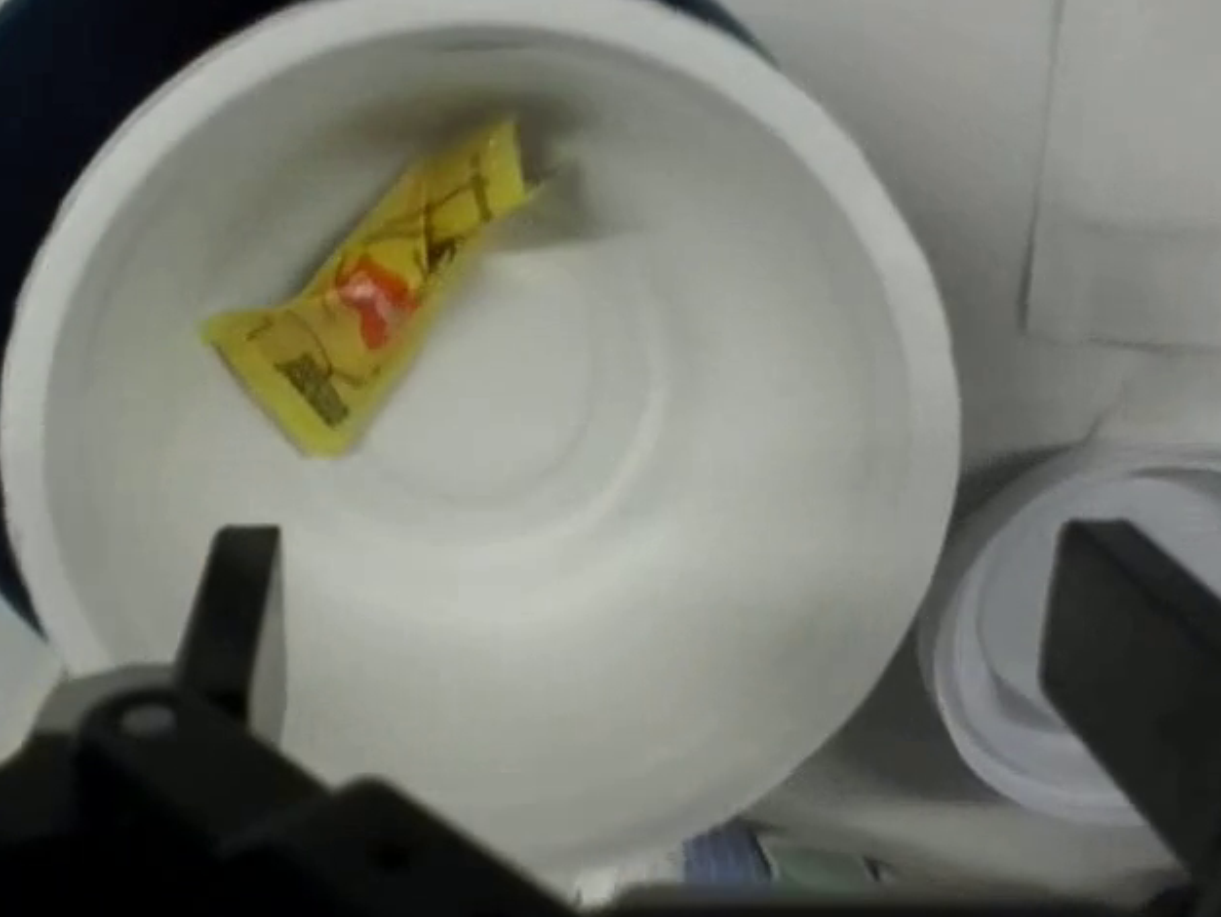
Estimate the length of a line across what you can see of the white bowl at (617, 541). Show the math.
Actual span ≈ 15.4 cm
Opposite edges: (64, 204), (926, 579)
Span in the image = sqrt((926 - 64)^2 + (579 - 204)^2) = 940 px
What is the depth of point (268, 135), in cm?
25.6
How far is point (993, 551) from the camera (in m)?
0.304
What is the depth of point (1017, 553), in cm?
30.9
